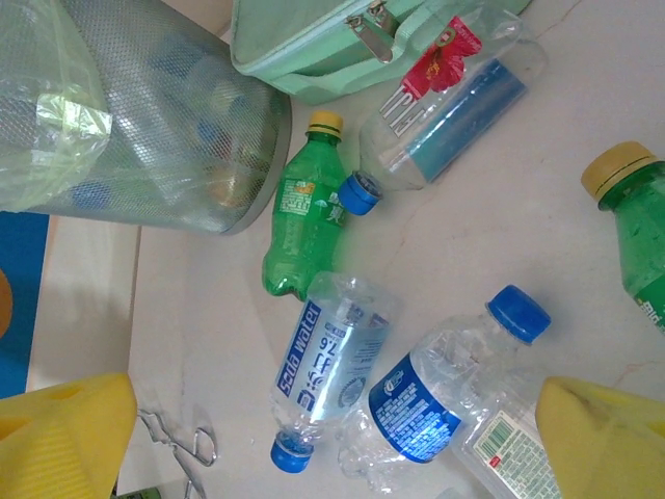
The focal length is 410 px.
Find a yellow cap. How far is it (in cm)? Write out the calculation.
Position in the image: (619, 161)
Opposite edges: (606, 152), (624, 178)
Size in pixels = √((624 - 606)² + (178 - 152)²) = 32 px
Physical size ≈ 1.5 cm
Depth = focal length · physical size / size in pixels = 410 · 1.5 / 32 = 19.2 cm
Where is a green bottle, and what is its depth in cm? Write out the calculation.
Position in the image: (308, 213)
Opposite edges: (293, 293), (328, 113)
Size in pixels = √((328 - 293)² + (293 - 113)²) = 183 px
Physical size ≈ 15.5 cm
Depth = focal length · physical size / size in pixels = 410 · 15.5 / 183 = 34.7 cm
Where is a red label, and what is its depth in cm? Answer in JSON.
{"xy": [437, 70], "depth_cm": 25.4}
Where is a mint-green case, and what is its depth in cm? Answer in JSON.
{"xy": [298, 46], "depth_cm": 30.9}
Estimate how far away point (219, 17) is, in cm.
61.5
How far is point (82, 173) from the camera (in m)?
0.310
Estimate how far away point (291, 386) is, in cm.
30.4
